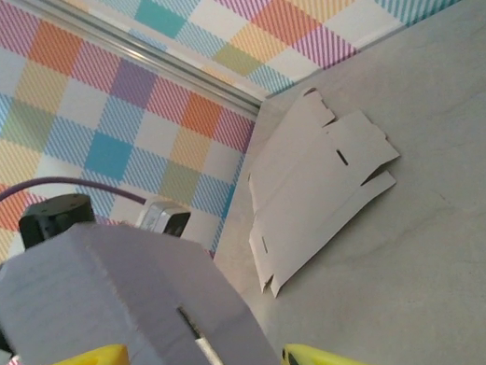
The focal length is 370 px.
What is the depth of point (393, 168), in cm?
45.7
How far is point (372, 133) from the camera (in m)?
0.503
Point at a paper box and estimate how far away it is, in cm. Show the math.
Pixel: (317, 172)
Edge pixels: (250, 231), (368, 120)
Apparent size = √((368 − 250)² + (231 − 120)²) = 162 px
True size ≈ 27.1 cm
Distance = focal length × true size ÷ apparent size = 370 × 27.1 ÷ 162 = 61.9 cm
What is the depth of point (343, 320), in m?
0.453
